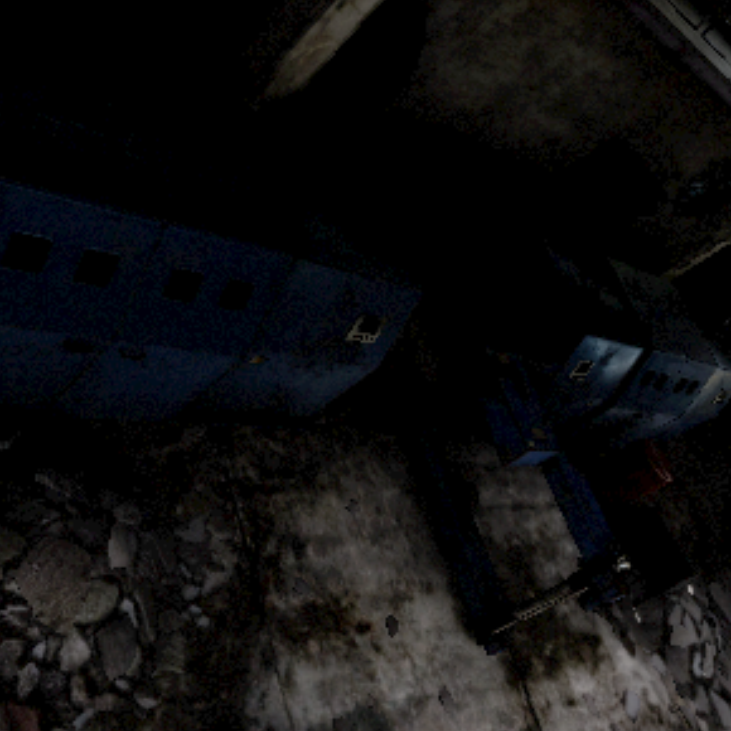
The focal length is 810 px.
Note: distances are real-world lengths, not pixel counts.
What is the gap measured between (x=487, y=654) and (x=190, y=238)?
15.8 ft

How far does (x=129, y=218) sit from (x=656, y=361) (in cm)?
735

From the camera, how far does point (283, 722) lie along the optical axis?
231 inches

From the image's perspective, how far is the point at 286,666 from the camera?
6112 mm

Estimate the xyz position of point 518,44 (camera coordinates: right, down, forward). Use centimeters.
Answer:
(231, -487, 1211)

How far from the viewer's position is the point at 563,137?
14570mm

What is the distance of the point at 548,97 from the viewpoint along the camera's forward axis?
13422 millimetres

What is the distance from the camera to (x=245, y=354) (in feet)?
19.4

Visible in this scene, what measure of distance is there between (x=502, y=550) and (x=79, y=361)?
5.24m

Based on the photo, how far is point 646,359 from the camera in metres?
9.84

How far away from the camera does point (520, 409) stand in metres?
7.02

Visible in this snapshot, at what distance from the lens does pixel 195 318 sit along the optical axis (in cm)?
546

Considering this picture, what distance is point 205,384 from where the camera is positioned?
613cm

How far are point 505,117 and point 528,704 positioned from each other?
9475 mm

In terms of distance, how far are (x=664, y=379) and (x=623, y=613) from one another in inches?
119

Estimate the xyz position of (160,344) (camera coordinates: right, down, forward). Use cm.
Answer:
(-137, -15, 541)

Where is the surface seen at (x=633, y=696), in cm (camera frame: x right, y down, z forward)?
(301, 371, 905)
